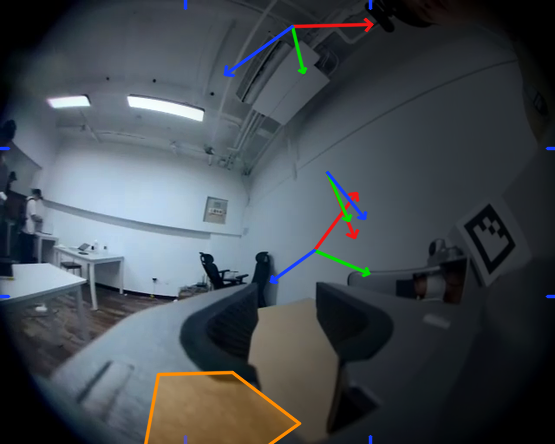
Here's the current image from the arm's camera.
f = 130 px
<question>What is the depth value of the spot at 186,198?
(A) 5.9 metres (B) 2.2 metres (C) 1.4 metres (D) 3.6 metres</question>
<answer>B</answer>
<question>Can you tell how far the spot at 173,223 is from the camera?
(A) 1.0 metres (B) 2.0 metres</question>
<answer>B</answer>
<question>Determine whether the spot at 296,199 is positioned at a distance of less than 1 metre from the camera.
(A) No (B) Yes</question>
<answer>A</answer>
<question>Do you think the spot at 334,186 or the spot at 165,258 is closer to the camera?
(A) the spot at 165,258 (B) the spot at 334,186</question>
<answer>B</answer>
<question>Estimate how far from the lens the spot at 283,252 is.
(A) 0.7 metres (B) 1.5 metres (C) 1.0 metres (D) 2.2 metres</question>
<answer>B</answer>
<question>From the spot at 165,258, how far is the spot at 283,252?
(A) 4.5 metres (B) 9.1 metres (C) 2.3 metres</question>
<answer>C</answer>
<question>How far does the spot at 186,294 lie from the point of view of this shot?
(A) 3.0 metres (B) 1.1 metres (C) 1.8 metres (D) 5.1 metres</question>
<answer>C</answer>
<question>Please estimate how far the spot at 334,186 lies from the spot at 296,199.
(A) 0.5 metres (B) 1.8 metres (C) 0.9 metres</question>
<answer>A</answer>
